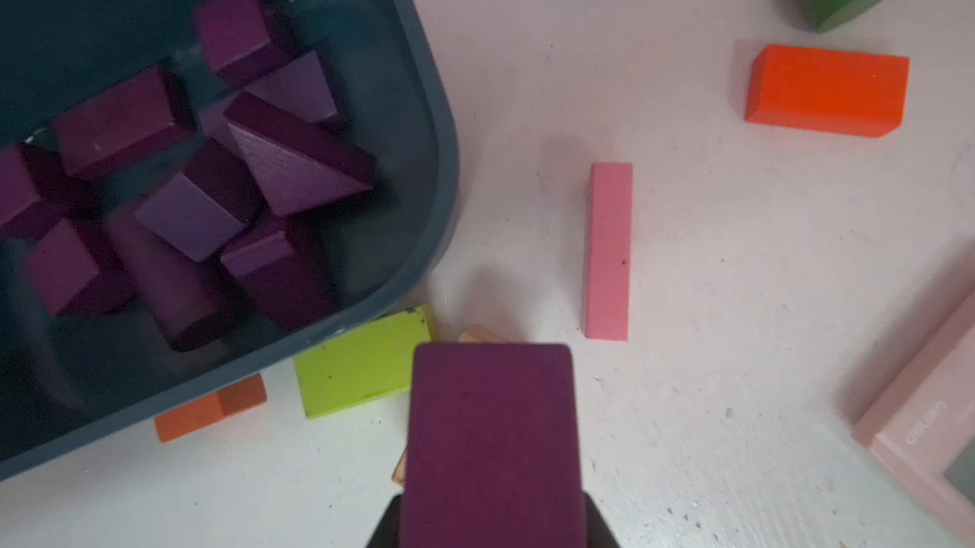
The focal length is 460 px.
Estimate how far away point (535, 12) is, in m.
0.207
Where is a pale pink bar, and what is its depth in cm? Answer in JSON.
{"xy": [614, 175], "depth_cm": 16.9}
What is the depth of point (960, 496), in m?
0.159
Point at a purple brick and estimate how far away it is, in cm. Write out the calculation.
Location: (135, 117)
Opposite edges: (61, 156), (184, 95)
Apparent size = √((184 - 61)² + (156 - 95)²) = 137 px
Physical size ≈ 6.4 cm
Distance from the camera = focal length · physical size / apparent size = 460 · 6.4 / 137 = 21.5 cm
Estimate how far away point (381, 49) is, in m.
0.214
